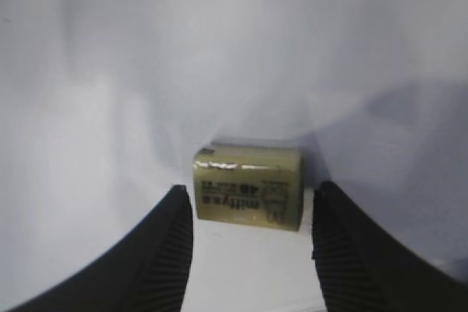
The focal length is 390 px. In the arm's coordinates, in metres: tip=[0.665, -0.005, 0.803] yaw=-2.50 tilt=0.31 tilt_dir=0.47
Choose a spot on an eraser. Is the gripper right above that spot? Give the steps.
Eraser: pixel (248, 187)
Spot straight below the gripper: (251, 195)
Error right in the picture: about 0.003 m
Error up in the picture: about 0.010 m
Picture right, in the arm's axes = (cos(yaw), sin(yaw)) = (cos(-2.50), sin(-2.50)) = (-0.801, -0.598)
Picture up, in the arm's axes = (-sin(yaw), cos(yaw)) = (0.598, -0.801)
Move = error right * picture right + error up * picture up = 0.003 * (-0.801, -0.598) + 0.010 * (0.598, -0.801) = (0.004, -0.010) m
Target = tip + move = (0.665, -0.005) + (0.004, -0.010) = (0.669, -0.015) m
Distance to move = sqrt(0.004^2 + (-0.010)^2) = 0.011 m
Lined up (within 0.02 m)? 0.011 < 0.02, so yes
